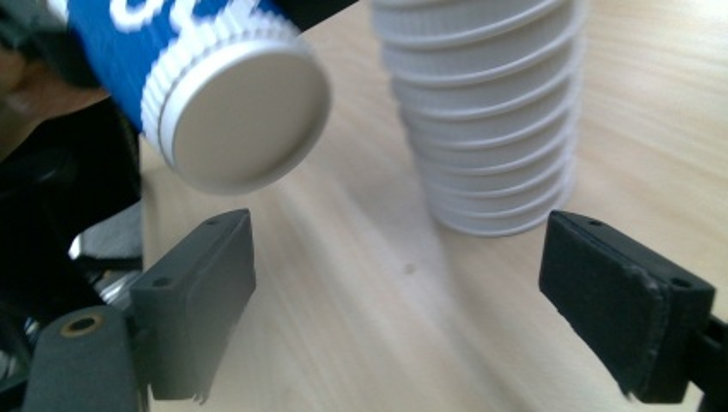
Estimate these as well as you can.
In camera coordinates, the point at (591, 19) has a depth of 28.9 cm.
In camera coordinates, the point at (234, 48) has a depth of 9.7 cm.
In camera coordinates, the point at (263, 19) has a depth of 10.3 cm.
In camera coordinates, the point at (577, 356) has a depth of 14.1 cm.
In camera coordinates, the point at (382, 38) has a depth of 13.9 cm.
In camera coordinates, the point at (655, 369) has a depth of 6.6 cm.
